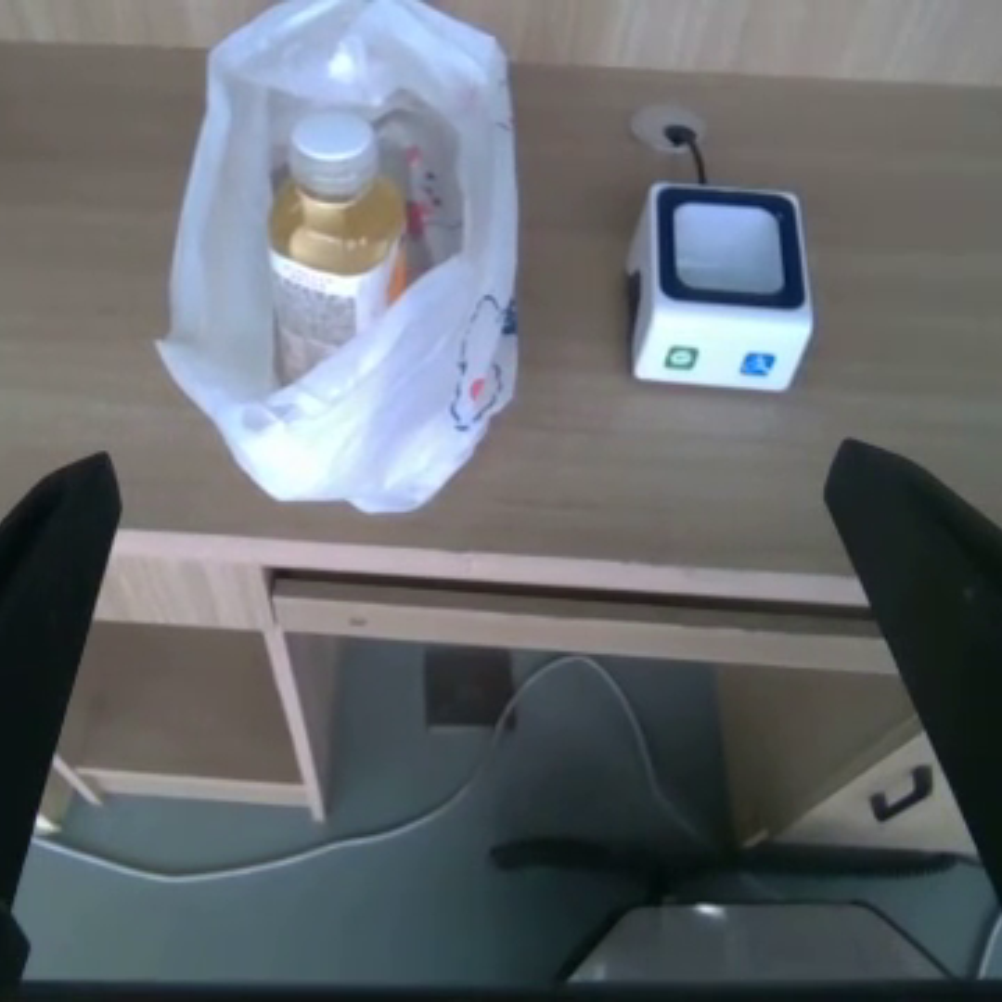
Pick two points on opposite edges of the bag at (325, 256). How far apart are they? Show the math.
Actual size: about 17.8 cm
Endpoints: (173, 256), (513, 256)
Apparent size = 513 - 173 = 340 px
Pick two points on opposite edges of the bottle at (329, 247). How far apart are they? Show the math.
Actual size: about 6.2 cm
Endpoints: (271, 247), (402, 247)
Apparent size = 402 - 271 = 131 px
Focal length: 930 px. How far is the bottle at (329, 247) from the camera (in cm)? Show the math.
Depth = focal length * actual size / apparent size = 930 * 6.2 / 131 = 44.0 cm
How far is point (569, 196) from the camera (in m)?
0.661
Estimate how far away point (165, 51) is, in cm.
76.1
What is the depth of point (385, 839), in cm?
110.0
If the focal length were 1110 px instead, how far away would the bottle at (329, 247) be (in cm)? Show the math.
Depth = focal length * actual size / apparent size = 1110 * 6.2 / 131 = 52.5 cm
